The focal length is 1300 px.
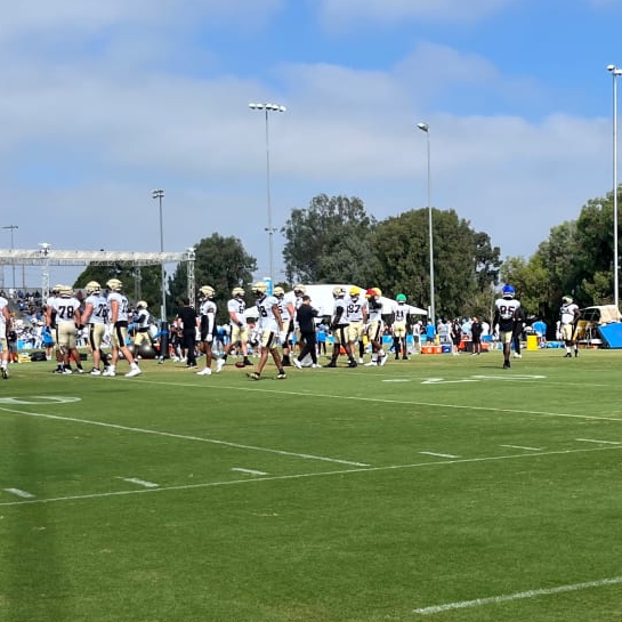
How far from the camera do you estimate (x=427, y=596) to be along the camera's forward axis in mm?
6733

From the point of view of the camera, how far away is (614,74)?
71.1 m

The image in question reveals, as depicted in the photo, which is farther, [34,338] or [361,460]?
[34,338]

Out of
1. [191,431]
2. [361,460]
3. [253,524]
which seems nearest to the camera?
[253,524]

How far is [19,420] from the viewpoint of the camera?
19.1 m

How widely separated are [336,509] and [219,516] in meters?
0.87

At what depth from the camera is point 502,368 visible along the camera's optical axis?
3386 cm

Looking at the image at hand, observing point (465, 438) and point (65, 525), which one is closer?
point (65, 525)

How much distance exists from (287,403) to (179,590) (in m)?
14.0

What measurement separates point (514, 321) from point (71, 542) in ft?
88.0

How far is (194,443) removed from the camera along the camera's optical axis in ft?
49.7

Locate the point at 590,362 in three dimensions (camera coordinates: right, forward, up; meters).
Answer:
(8.13, 37.37, -1.48)

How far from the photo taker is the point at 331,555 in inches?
313

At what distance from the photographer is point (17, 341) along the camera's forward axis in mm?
64464

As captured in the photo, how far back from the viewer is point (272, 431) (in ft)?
53.2

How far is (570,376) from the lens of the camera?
28845 millimetres

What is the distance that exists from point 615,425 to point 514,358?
81.0 ft

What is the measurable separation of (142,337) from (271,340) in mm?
16156

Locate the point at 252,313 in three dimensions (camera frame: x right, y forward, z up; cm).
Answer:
(-164, 3771, -8)

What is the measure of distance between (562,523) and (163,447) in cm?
679

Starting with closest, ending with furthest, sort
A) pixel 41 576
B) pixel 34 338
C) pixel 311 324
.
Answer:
pixel 41 576 → pixel 311 324 → pixel 34 338

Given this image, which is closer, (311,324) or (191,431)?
(191,431)

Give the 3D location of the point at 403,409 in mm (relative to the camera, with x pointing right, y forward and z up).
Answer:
(1377, 19393, -1466)
